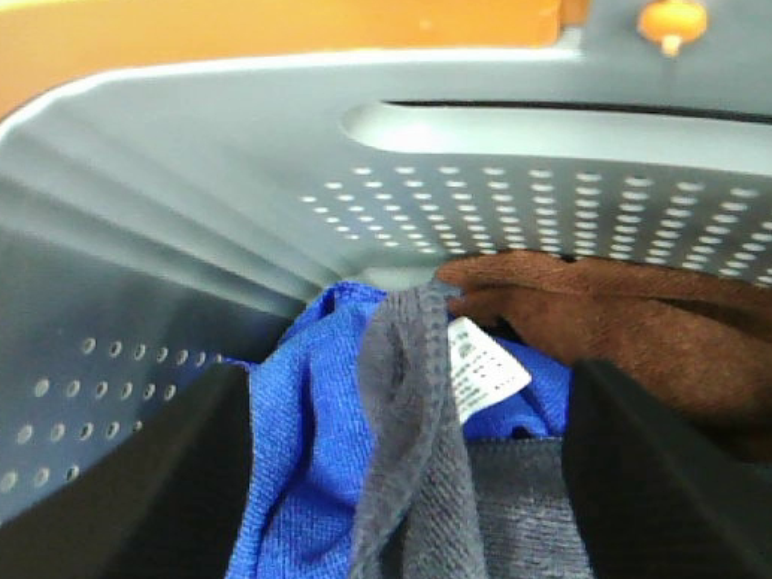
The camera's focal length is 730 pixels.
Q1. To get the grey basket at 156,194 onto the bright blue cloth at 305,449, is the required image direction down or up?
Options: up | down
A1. down

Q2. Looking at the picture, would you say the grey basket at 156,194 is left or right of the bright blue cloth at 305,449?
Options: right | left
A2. left

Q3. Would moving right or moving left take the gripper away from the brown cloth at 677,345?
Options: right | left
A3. left

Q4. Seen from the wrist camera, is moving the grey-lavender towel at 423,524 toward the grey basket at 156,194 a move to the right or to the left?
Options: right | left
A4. left

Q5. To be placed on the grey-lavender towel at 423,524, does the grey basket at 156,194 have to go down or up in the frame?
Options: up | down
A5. down

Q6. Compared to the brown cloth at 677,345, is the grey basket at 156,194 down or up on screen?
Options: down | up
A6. up

